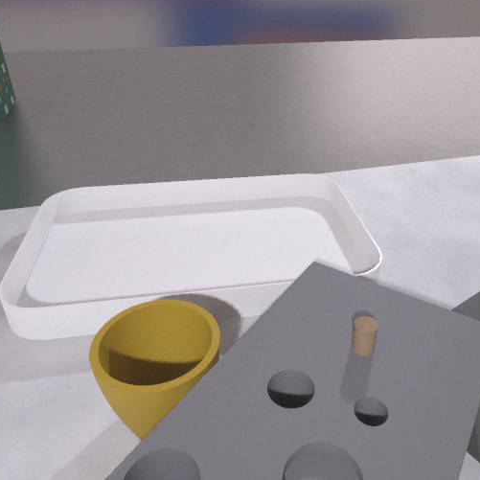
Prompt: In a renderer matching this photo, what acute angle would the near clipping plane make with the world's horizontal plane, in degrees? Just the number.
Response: 57

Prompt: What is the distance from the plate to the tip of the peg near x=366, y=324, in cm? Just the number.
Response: 1.6

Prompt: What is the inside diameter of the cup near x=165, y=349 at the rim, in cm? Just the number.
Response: 6.1

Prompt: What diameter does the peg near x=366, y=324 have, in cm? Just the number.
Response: 1.2

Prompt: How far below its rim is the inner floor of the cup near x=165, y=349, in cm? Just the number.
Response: 6.0

